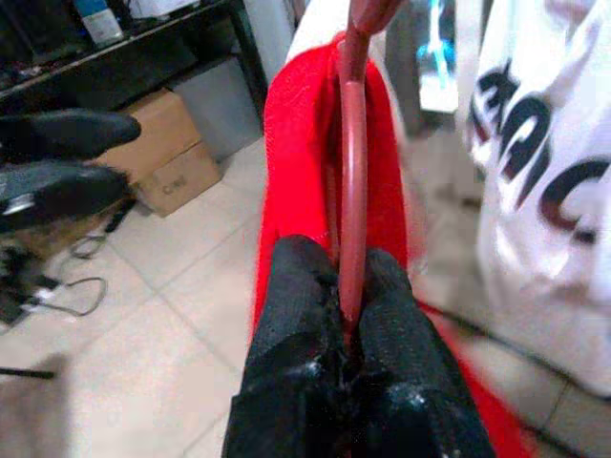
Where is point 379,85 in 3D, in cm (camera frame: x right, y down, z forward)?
(2.3, -4.1, 11.2)

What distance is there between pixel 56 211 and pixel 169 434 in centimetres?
87.0

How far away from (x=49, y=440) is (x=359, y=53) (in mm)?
1239

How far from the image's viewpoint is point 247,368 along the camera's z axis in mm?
60

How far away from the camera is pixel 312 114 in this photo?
10.8cm

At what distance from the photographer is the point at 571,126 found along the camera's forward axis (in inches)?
14.02

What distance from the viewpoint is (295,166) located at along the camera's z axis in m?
0.111

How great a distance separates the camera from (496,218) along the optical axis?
0.513 metres

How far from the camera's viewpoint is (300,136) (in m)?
0.110

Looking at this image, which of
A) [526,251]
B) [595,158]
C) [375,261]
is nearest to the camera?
[375,261]

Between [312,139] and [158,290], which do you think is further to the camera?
[158,290]

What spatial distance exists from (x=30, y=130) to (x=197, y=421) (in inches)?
32.77

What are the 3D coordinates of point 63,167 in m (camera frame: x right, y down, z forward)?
(-0.105, -0.026, 0.170)

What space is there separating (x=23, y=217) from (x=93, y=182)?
0.099ft

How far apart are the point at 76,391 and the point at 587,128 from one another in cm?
125.1

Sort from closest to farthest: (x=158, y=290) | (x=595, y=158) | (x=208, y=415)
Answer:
(x=595, y=158), (x=208, y=415), (x=158, y=290)

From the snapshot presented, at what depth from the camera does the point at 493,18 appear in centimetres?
48.3

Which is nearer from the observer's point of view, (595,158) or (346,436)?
(346,436)

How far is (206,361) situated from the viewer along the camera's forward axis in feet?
3.235

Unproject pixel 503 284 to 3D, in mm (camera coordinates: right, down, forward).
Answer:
(275, 79, 519)

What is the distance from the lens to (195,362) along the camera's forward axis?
995mm

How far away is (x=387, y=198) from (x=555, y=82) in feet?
1.178

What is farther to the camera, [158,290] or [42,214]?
[158,290]
